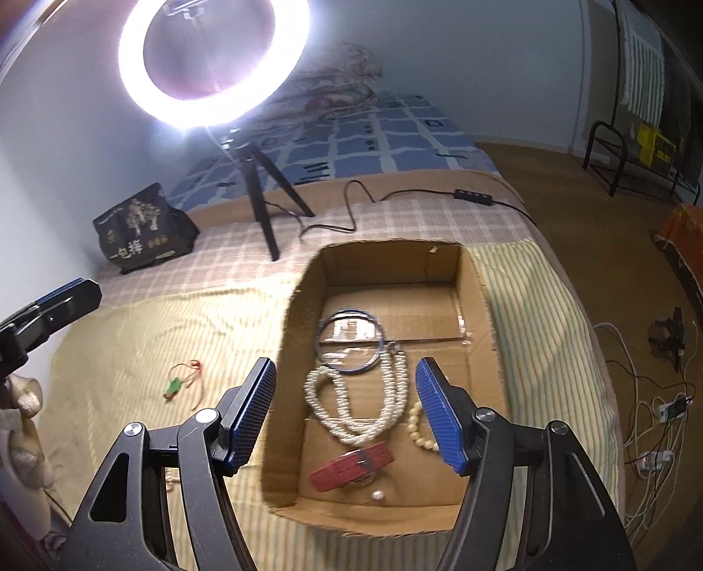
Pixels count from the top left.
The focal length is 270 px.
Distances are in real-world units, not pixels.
- Euclidean distance the point at [354, 422] to the point at [364, 299]: 13.9 cm
- the point at [461, 448] to the point at [418, 102] dist: 135.2 cm
- distance from camera to the point at [364, 299]: 30.8 cm
- the point at [348, 319] depth estimate: 29.4 cm
- the point at [461, 448] depth value: 6.4 cm
- the point at [495, 129] z distance from camera: 127.3 cm
- Euclidean the point at [348, 319]–the point at [179, 156]: 99.1 cm
- the point at [354, 422] depth value: 21.7 cm
